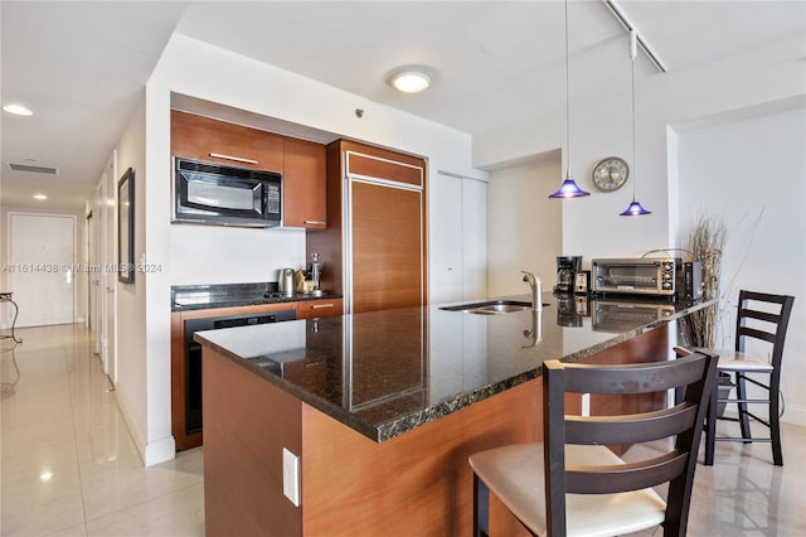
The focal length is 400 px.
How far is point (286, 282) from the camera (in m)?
3.324
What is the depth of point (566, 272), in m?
3.350
